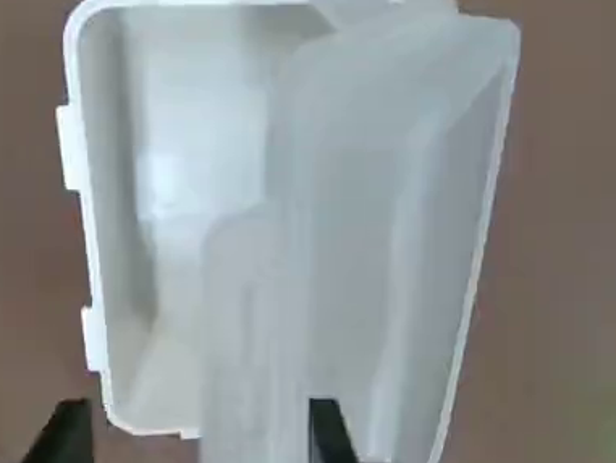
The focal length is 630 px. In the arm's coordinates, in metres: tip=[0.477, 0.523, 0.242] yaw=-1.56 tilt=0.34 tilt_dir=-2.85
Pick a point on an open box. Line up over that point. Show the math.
Open box: pixel (141, 216)
Going straight down, the gripper lands at: (186, 133)
Gap right in the image ~ -0.028 m
Gap up in the image ~ -0.049 m
Image right, in the arm's axes = (cos(yaw), sin(yaw)) = (cos(-1.56), sin(-1.56)) = (0.011, -1.000)
Image up, in the arm's axes = (-sin(yaw), cos(yaw)) = (1.000, 0.011)
Move = gap right * image right + gap up * image up = -0.028 * (0.011, -1.000) + (-0.049) * (1.000, 0.011) = (-0.049, 0.027) m
Target = tip + move = (0.477, 0.523) + (-0.049, 0.027) = (0.428, 0.550) m
Distance to move = sqrt((-0.049)**2 + 0.027**2) = 0.056 m
Lined up to begin with (within 0.02 m)? 0.056 >= 0.02, so no
